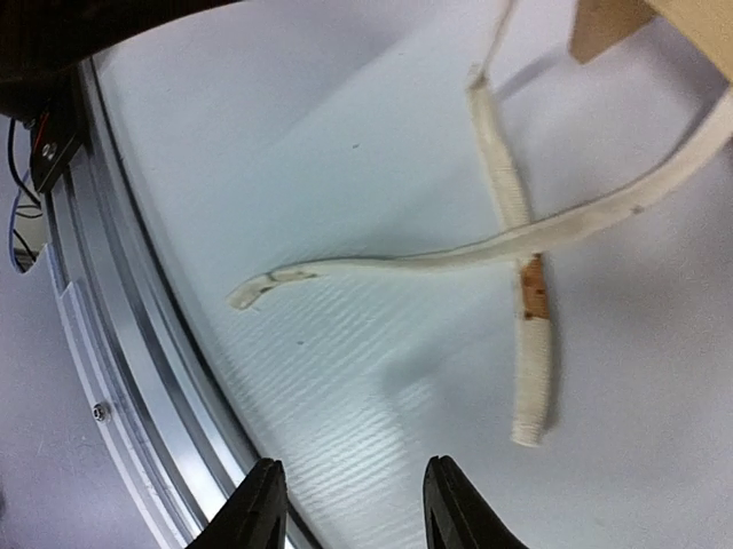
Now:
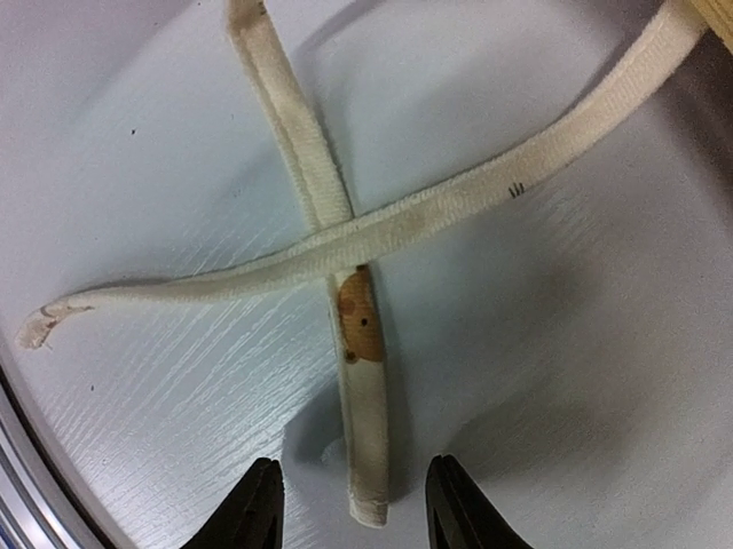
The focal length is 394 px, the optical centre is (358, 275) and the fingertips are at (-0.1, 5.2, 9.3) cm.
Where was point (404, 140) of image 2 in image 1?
[566, 172]
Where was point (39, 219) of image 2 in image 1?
[257, 204]
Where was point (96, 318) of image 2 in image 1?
[316, 285]
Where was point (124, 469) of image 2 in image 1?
[318, 411]
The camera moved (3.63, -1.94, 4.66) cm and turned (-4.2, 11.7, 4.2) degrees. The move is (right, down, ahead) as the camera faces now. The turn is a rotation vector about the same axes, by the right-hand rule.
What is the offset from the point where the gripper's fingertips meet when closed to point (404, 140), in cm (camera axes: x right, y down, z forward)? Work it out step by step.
Same point in image 1: (566, 172)
Lens distortion: too large to triangulate
Depth ≈ 9.9 cm
Right of the camera = (x - centre x) * depth / focal length = (404 - 358) * 9.9 / 394 = 1.2 cm
Down from the camera = (y - centre y) * depth / focal length = (140 - 275) * 9.9 / 394 = -3.4 cm
Offset = (right, down, depth) - fingertips = (1.2, -3.4, 9.9) - (-0.1, 5.2, 9.3) = (1.3, -8.6, 0.6) cm
Between the fingers? no
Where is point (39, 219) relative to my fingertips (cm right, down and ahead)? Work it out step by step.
Same point in image 1: (257, 204)
Lens distortion: too large to triangulate
Depth ≈ 11.7 cm
Right of the camera ≈ -12.4 cm
Down from the camera ≈ -2.2 cm
Offset = (right, down, depth) - fingertips = (-12.4, -2.2, 11.7) - (-0.1, 5.2, 9.3) = (-12.3, -7.4, 2.4) cm
Between the fingers? no
